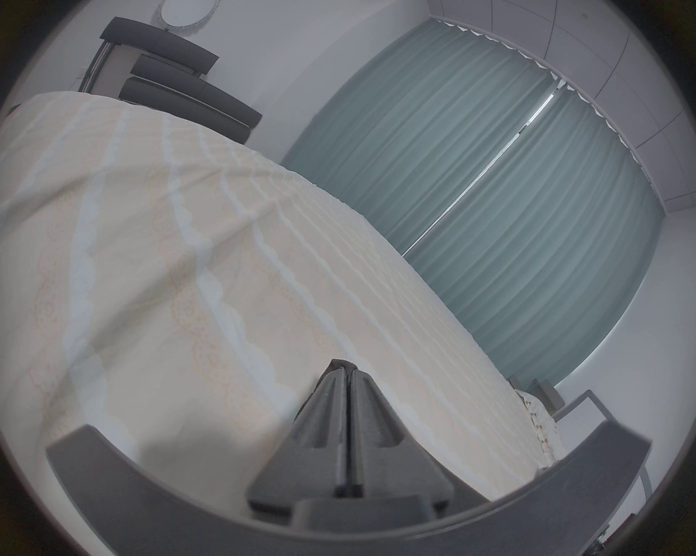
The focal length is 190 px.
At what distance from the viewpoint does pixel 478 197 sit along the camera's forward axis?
1088 mm

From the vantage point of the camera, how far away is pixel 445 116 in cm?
109.0

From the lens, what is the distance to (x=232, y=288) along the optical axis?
11.1 centimetres

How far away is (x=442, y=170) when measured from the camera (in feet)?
3.850

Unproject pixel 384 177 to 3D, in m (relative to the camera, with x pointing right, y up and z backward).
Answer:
(0.294, 0.790, -1.360)

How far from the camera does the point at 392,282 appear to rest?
432 mm

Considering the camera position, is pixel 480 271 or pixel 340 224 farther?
pixel 480 271

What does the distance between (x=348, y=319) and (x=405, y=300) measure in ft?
0.792

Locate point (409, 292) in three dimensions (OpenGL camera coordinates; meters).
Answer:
(0.163, -0.039, -0.480)

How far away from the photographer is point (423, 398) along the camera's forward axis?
16.9 cm

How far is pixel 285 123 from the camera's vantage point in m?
1.469

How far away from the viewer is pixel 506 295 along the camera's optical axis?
41.94 inches

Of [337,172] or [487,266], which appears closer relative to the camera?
[487,266]

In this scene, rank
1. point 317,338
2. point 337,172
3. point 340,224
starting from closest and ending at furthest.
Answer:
point 317,338 < point 340,224 < point 337,172

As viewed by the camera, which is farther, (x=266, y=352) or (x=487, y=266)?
(x=487, y=266)

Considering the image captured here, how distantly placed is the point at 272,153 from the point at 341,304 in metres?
2.138

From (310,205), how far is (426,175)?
3.971 ft

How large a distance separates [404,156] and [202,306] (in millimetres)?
1612

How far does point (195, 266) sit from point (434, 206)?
4.698 ft

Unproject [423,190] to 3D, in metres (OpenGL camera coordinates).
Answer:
(0.561, 0.638, -1.248)

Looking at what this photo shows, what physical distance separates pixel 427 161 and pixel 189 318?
5.236 feet

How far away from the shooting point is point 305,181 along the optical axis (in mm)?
606

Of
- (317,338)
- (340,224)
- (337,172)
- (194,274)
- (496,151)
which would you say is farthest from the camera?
(337,172)
